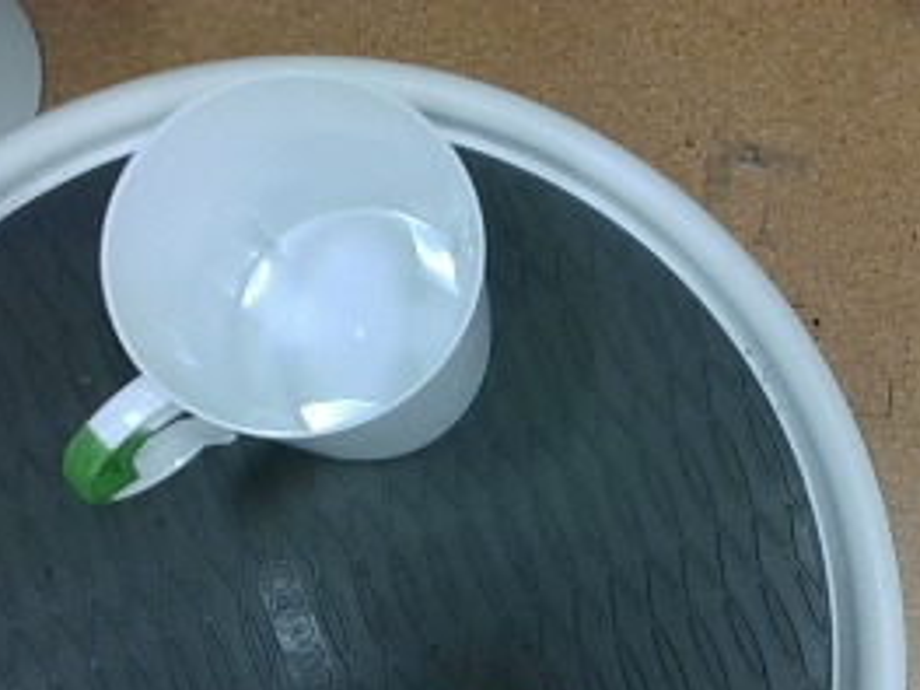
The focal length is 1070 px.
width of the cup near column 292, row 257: 7.1 cm.
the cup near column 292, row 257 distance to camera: 27.3 cm.
